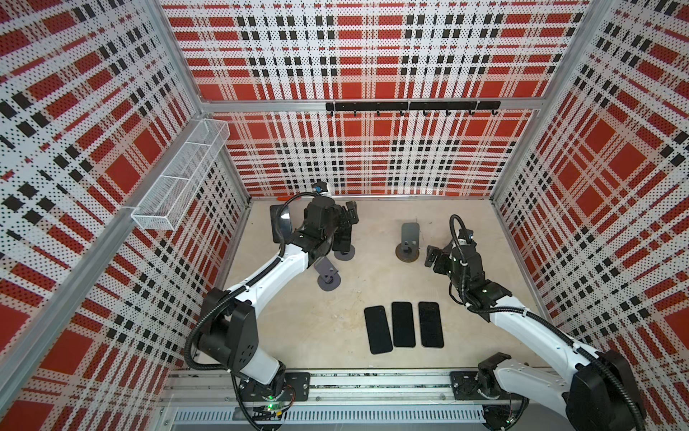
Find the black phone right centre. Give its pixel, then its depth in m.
(402, 313), 0.877 m
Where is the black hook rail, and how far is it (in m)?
(378, 106), 0.897 m
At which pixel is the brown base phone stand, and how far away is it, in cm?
(408, 250), 103.0 cm
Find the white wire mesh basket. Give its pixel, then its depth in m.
(208, 137), 0.912 m
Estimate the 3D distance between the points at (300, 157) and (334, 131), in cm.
19.7
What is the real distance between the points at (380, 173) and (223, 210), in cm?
69.1
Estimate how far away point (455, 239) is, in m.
0.613
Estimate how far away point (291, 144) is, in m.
1.065
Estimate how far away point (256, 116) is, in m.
0.957
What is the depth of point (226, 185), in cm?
113.0
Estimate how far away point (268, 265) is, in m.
0.539
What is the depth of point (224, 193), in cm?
109.8
